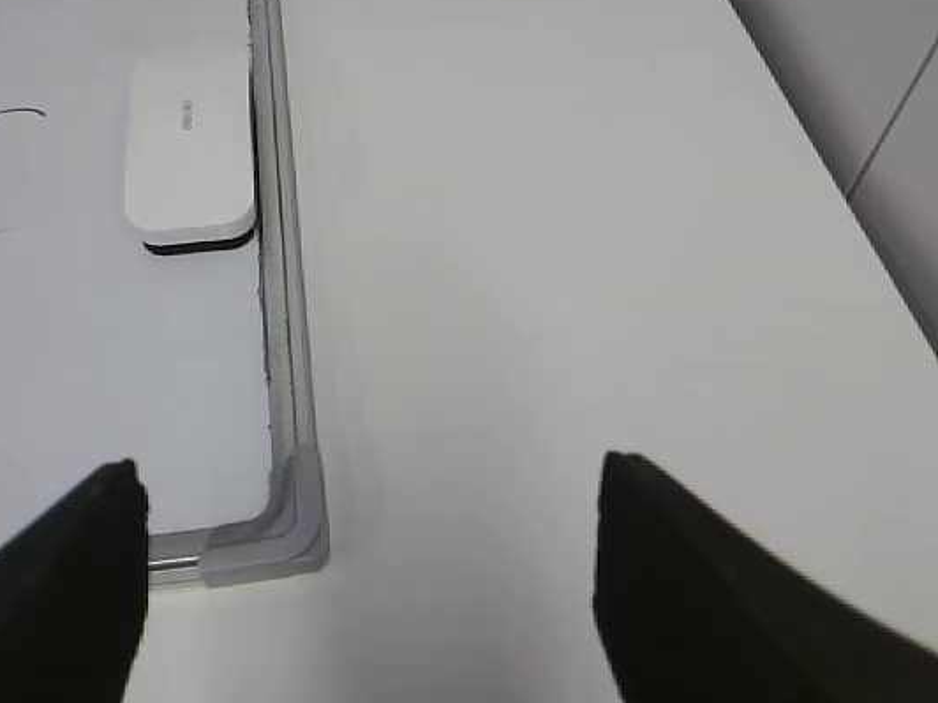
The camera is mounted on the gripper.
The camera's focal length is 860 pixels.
1. I'd like to know the width of the eraser at (189, 143). Answer in meters.
0.063
2. how far away is the eraser at (189, 143) from the camera in this shot
Answer in meters.
0.424
